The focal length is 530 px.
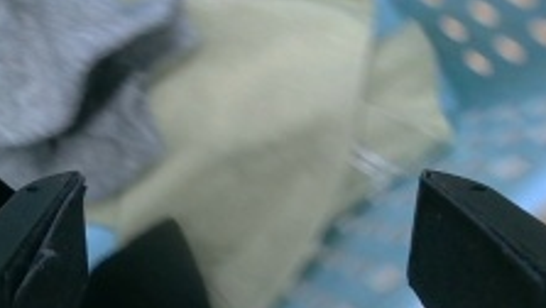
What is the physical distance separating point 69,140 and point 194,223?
51mm

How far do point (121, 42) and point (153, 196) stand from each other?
0.053m

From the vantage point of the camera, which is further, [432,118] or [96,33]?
[432,118]

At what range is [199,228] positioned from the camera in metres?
0.184

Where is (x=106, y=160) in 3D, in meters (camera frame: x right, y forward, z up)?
(-0.057, 0.175, -0.002)

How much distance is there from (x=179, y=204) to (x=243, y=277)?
3.4 cm

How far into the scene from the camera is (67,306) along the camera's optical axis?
83 millimetres

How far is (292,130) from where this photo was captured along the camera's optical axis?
0.186 meters

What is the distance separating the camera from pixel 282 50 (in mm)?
194

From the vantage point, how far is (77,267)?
89 millimetres

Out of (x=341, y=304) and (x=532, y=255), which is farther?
(x=341, y=304)

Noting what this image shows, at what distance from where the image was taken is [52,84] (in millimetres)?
156

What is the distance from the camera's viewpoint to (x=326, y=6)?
20.2 centimetres

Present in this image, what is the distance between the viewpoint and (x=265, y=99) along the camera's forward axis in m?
0.190

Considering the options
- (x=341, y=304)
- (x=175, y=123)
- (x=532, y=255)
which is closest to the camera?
(x=532, y=255)

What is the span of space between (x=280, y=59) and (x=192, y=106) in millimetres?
36

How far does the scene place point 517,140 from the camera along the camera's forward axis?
0.161 meters

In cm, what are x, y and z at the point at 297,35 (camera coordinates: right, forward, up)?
(0.8, 19.6, 4.3)

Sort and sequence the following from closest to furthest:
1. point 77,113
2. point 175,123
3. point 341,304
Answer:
point 341,304, point 77,113, point 175,123

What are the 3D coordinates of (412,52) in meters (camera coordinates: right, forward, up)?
(0.050, 0.207, 0.037)

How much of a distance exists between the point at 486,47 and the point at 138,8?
4.68 inches

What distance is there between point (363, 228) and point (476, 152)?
4.1 cm

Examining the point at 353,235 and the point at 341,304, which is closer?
the point at 341,304
